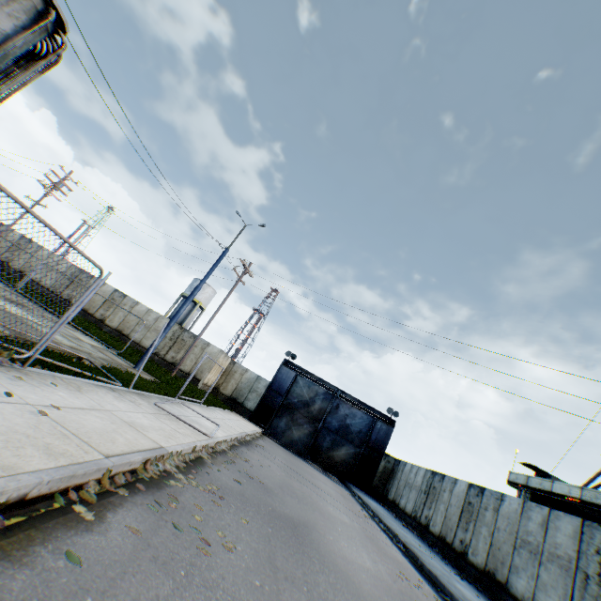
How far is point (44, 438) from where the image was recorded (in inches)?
137

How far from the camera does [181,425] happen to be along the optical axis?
8312 millimetres

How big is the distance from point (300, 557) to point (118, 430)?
3706mm

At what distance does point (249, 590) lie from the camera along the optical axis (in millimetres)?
3340

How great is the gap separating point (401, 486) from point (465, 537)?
865 cm

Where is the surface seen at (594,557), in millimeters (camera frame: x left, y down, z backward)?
(-7937, 6924, -8102)

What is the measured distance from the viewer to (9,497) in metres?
2.48

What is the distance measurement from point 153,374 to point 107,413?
11449mm

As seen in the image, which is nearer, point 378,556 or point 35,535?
point 35,535

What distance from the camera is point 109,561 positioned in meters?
2.59

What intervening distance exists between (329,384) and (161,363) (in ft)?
46.8

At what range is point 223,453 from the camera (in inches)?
361

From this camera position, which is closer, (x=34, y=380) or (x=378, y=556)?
(x=34, y=380)

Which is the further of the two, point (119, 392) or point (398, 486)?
point (398, 486)

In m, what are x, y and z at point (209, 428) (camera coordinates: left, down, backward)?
(3.17, 4.48, -10.51)

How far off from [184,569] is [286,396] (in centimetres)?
2402

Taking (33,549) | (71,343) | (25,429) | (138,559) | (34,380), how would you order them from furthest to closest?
(71,343) > (34,380) > (25,429) > (138,559) > (33,549)

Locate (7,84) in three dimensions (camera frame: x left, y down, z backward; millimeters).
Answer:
(6432, -4723, -6586)

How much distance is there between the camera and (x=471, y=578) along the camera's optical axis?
37.5ft

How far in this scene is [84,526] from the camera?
2814 mm

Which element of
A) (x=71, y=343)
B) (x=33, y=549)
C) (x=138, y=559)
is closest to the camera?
(x=33, y=549)

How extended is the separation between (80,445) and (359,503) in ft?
55.1

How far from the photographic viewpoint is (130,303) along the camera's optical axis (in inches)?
1009
